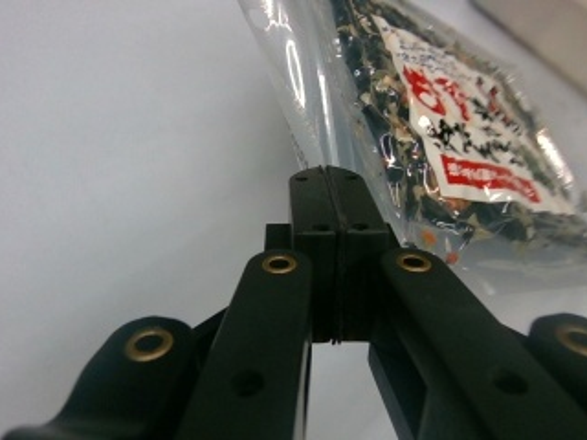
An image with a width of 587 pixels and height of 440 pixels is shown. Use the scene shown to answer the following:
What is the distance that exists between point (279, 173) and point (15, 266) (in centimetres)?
12.7

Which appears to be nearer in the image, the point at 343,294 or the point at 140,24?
the point at 343,294

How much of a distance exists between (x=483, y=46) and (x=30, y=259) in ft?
1.128

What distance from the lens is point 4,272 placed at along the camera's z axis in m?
0.163

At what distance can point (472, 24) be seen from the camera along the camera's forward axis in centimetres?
33.3

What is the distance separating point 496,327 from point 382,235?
0.032m

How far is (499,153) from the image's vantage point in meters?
0.195

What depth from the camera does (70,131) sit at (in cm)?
20.2

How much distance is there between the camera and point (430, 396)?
5.9cm

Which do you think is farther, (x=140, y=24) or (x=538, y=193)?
(x=140, y=24)

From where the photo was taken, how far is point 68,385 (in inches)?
5.84

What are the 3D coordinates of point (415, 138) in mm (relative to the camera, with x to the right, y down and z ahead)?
(50, -33, 162)

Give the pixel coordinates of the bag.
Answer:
(459, 138)

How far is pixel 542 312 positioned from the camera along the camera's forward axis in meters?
0.209

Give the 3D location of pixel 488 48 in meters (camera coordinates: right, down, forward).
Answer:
(0.159, -0.140, 0.321)

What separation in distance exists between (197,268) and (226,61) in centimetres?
13.9

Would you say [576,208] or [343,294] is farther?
[576,208]

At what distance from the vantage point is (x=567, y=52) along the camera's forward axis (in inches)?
12.00
